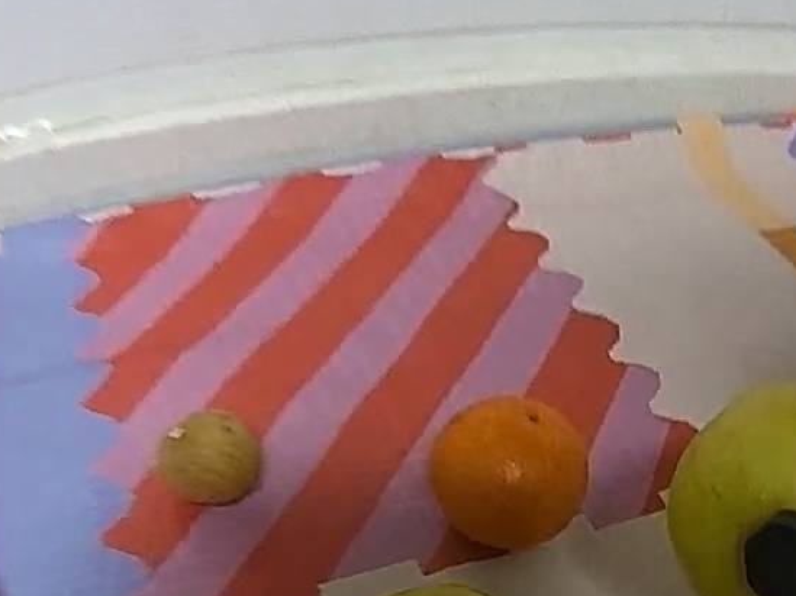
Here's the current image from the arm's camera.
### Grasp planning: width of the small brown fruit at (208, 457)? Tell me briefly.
To fit around the small brown fruit at (208, 457), the fingers should spread 2.7 centimeters.

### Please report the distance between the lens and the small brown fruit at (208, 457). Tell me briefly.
The estimated depth of the small brown fruit at (208, 457) from the camera is 23.6 centimeters.

